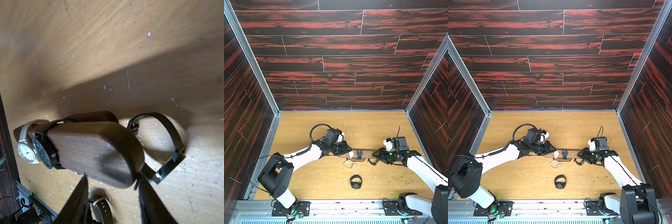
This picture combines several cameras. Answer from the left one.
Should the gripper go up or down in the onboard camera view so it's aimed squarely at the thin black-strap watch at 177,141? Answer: up
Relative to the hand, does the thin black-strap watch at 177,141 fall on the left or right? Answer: right
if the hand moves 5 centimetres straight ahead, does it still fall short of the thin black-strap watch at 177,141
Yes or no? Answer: no
